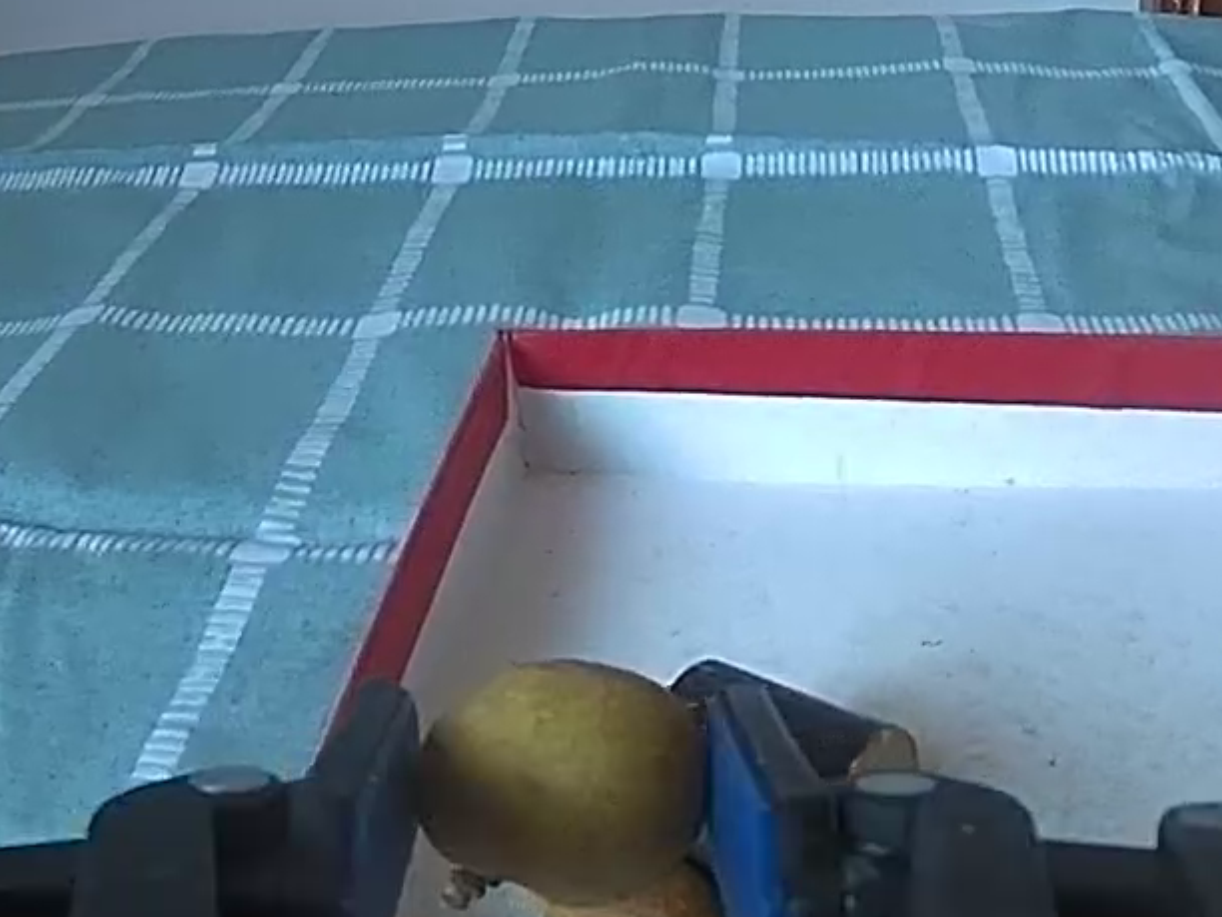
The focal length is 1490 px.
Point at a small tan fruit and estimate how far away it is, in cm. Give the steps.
Location: (562, 780)
Opposite edges: (560, 662), (560, 902)
Span in pixels = 902 - 662 = 240 px
Actual span ≈ 2.3 cm
Depth = focal length × actual span / span in pixels = 1490 × 2.3 / 240 = 14.3 cm
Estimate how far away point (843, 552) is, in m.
0.293
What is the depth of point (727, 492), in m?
0.313
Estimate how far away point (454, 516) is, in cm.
28.2
